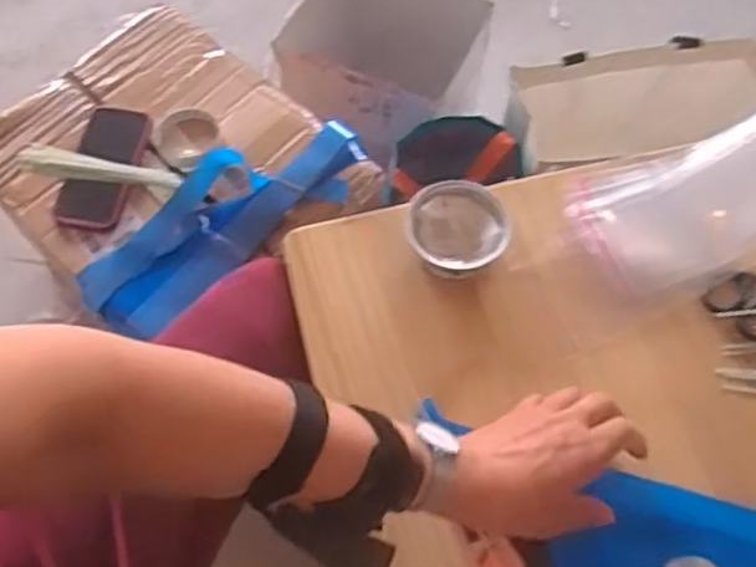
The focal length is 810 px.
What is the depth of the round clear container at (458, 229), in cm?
67.8
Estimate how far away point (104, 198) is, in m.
0.992
